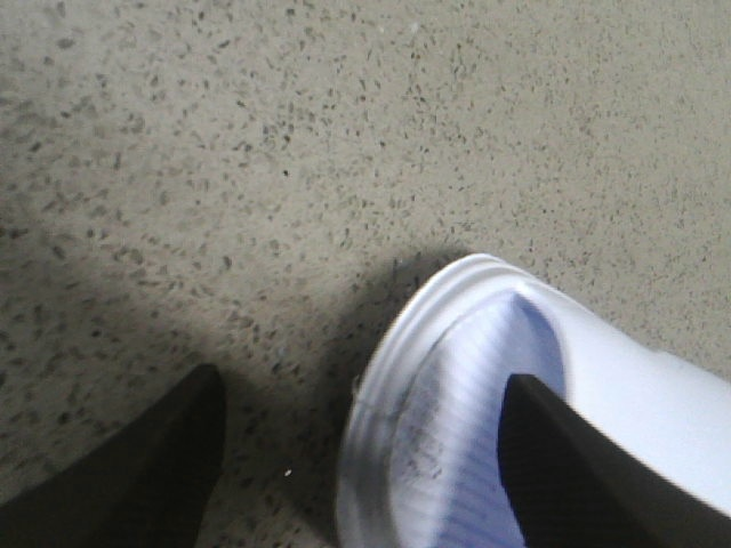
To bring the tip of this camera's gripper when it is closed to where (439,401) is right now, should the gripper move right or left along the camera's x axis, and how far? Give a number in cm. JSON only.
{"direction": "right", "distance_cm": 1.9}

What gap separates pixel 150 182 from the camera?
12.2 centimetres

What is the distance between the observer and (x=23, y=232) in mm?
107

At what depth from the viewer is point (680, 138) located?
0.954ft

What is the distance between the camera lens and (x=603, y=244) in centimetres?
23.6

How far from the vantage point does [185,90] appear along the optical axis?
12.9cm

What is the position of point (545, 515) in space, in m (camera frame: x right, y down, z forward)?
(0.029, 0.043, 0.093)

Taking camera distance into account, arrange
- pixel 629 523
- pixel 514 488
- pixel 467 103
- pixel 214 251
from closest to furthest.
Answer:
pixel 629 523
pixel 514 488
pixel 214 251
pixel 467 103

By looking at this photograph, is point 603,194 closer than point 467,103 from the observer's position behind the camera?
No

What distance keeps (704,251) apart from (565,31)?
5.74 inches

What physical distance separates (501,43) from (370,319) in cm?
11.5

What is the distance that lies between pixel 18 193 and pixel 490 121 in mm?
145

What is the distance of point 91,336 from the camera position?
11.3cm

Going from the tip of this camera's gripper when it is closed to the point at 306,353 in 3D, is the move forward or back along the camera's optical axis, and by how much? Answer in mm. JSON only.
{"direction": "forward", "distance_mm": 27}

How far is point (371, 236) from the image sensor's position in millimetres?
159

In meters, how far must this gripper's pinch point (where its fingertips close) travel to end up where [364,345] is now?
0.039

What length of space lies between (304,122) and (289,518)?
0.325 ft

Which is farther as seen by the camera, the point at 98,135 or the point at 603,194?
the point at 603,194

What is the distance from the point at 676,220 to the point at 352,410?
0.226m

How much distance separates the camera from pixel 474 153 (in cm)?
19.0

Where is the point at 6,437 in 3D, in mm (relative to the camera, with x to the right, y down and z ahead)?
(-65, 34, 103)

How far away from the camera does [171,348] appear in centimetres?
12.2

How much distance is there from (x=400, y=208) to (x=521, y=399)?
0.254ft

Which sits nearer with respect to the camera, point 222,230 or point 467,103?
point 222,230

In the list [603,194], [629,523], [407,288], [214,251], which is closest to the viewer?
[629,523]

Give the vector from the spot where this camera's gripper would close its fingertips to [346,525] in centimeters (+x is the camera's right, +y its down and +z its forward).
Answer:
(-0.4, 2.6, 0.6)

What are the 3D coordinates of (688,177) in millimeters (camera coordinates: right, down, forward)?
(166, -38, 293)
